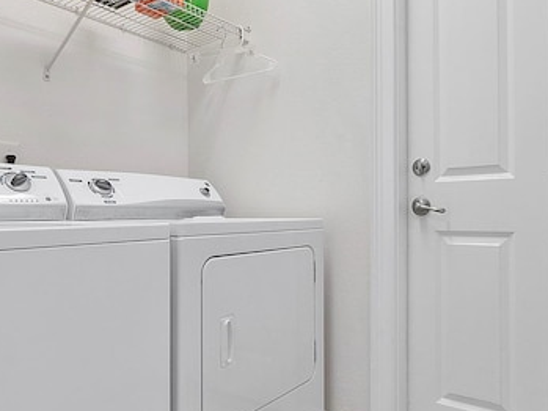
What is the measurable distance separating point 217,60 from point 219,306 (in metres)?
1.20

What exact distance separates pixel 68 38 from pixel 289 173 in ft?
2.89

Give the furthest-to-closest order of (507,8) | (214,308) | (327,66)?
1. (327,66)
2. (507,8)
3. (214,308)

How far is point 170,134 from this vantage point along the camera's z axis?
6.88 feet

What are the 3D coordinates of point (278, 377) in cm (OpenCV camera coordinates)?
(1, 51, 144)

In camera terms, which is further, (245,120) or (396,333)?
(245,120)

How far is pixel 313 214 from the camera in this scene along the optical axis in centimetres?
178

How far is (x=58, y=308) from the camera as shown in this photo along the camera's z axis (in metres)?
0.89

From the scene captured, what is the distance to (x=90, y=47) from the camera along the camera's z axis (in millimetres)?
1797

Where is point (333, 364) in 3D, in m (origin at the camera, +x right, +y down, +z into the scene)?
(0.21, 0.57, 1.73)

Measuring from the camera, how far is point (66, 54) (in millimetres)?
1725

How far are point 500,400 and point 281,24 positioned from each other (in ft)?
4.87

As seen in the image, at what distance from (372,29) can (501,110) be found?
0.49 m

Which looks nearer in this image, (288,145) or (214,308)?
(214,308)

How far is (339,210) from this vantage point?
171 cm

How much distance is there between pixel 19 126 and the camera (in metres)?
1.58

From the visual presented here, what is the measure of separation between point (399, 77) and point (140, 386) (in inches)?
48.2

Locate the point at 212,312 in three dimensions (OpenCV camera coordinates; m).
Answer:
(-0.15, 0.27, 1.21)

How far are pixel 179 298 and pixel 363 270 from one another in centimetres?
75

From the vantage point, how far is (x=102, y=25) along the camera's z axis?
6.02 feet

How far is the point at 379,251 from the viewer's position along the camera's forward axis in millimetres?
1594

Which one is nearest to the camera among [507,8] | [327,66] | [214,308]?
[214,308]

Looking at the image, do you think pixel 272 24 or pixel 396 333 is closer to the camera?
pixel 396 333
